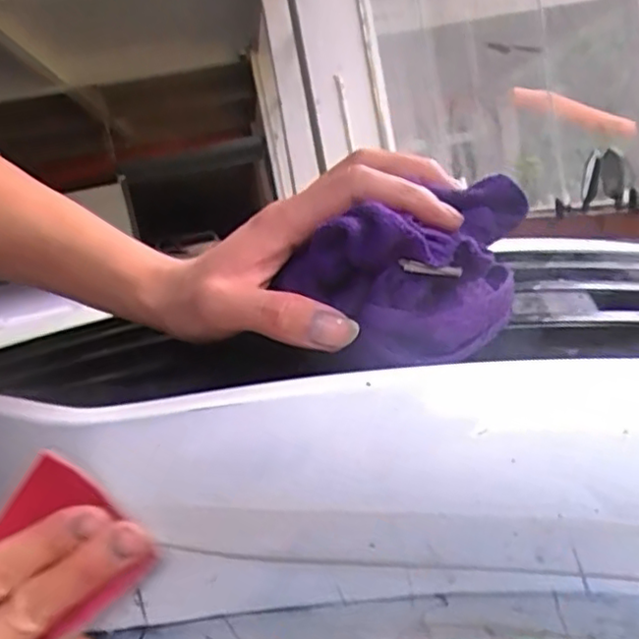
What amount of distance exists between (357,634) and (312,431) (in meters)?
0.089

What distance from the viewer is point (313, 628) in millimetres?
280

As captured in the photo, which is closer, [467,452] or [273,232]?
[467,452]

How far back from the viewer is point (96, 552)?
276 mm

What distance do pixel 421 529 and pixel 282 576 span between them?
0.062 m

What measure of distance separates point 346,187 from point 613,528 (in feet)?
0.587

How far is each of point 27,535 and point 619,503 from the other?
24.1 centimetres

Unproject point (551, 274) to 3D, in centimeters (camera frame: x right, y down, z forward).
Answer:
(12.8, -2.5, 36.6)

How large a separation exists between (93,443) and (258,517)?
0.266ft

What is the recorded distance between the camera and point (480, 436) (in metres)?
0.259

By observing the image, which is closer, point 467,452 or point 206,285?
point 467,452

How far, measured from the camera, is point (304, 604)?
27.7cm

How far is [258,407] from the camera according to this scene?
11.04 inches

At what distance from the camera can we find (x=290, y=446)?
0.902 feet

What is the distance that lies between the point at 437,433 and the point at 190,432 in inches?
4.14

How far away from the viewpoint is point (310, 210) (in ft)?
0.999

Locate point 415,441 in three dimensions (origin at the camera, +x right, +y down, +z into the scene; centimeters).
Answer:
(3.8, 4.9, 26.4)

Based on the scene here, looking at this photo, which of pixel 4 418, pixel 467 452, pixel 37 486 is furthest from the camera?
pixel 4 418

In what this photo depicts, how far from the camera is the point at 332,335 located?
0.291 metres

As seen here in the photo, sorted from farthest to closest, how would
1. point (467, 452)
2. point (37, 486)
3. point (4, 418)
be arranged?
point (4, 418) → point (37, 486) → point (467, 452)

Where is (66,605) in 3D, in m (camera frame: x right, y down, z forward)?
(-0.103, 0.117, 0.270)

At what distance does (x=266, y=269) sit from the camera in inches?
12.50

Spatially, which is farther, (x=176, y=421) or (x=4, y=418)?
(x=4, y=418)
